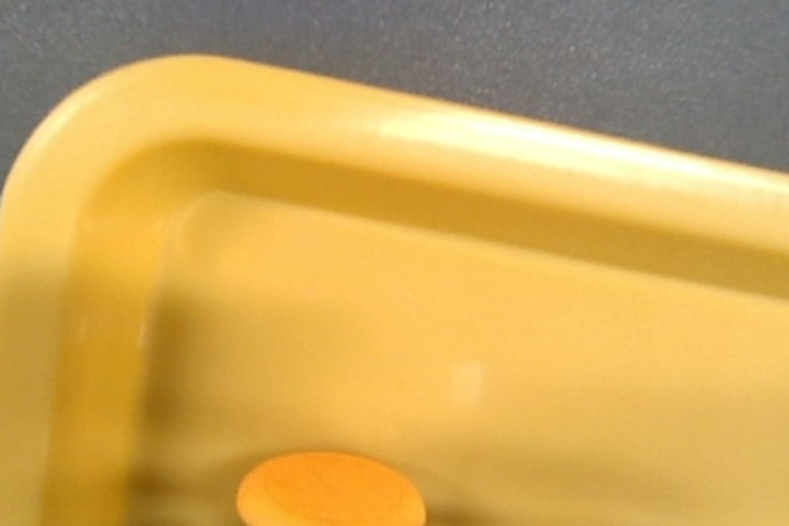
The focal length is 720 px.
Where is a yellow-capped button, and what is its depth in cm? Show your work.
Pixel: (327, 517)
Opposite edges: (238, 513), (426, 513)
Span in the image = 426 - 238 = 188 px
Actual span ≈ 3.8 cm
Depth = focal length * actual span / span in the image = 720 * 3.8 / 188 = 14.6 cm
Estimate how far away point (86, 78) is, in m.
0.156
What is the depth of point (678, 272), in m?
0.164
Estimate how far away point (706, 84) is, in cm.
16.1
